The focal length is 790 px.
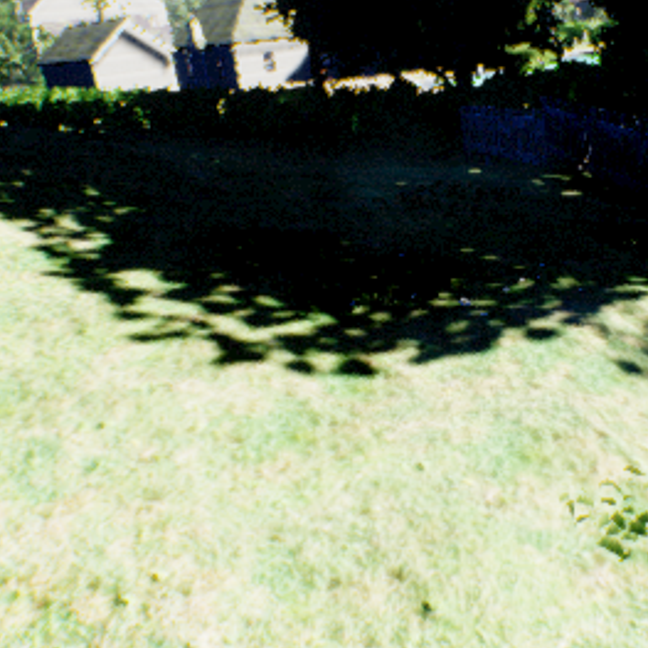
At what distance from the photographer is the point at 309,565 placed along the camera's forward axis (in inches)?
154

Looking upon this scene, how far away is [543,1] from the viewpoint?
29373mm

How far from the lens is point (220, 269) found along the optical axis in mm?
7845

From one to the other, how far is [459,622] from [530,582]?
40cm

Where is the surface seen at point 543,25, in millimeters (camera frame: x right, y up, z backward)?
(9961, 13621, -33707)

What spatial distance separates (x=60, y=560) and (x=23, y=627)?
0.42m

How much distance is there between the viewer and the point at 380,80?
176 ft

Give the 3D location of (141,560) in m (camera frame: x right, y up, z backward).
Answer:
(-0.80, -1.08, -4.04)

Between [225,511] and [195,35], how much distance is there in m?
62.1

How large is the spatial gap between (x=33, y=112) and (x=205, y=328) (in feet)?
177

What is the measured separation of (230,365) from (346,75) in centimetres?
2991

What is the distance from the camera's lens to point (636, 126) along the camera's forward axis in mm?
11135

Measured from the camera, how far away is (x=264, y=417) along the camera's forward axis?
17.0ft

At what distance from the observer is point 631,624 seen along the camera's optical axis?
11.0ft

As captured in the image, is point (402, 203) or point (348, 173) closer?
point (402, 203)

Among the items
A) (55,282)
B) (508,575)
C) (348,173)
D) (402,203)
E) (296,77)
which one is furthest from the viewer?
(296,77)

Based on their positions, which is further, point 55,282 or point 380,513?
point 55,282

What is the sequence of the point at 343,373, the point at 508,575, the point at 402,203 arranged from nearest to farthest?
the point at 508,575, the point at 343,373, the point at 402,203

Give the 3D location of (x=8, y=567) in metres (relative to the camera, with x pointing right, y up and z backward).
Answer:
(-1.39, -1.10, -4.14)

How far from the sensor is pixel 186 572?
12.9 feet

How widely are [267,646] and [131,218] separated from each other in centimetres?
676

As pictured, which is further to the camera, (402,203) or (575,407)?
(402,203)

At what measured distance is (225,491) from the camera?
14.8 feet
